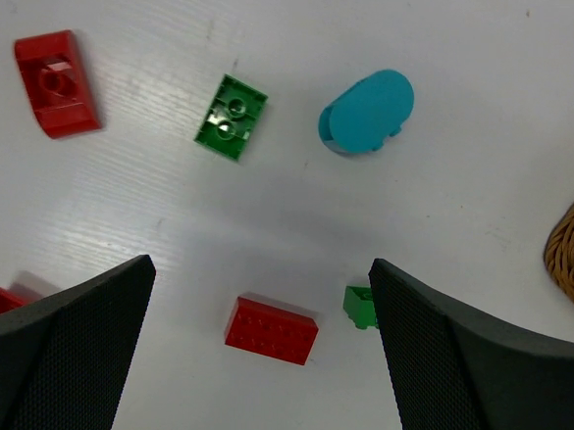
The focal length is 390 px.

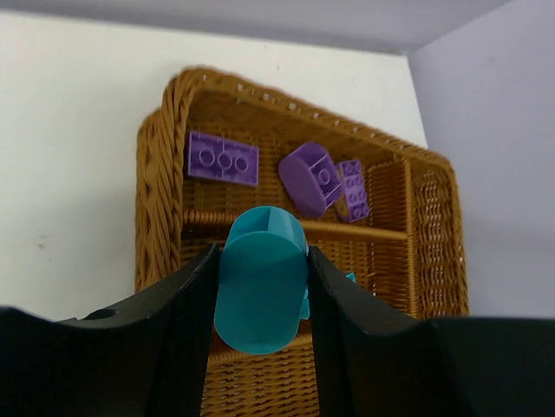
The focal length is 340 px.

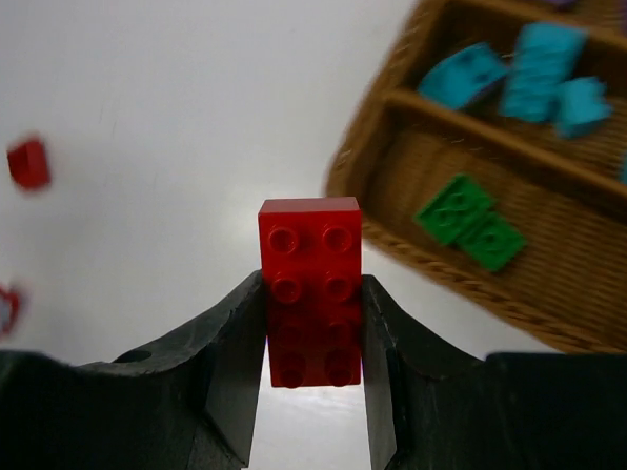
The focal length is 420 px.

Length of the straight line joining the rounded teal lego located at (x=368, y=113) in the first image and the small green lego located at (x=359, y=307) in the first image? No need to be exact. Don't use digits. thirteen centimetres
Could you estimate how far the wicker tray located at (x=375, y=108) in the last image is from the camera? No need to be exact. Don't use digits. thirty centimetres
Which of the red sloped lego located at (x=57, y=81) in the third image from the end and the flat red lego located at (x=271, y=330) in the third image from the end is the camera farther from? the flat red lego
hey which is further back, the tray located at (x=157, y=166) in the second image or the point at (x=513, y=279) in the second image the point at (x=513, y=279) in the second image
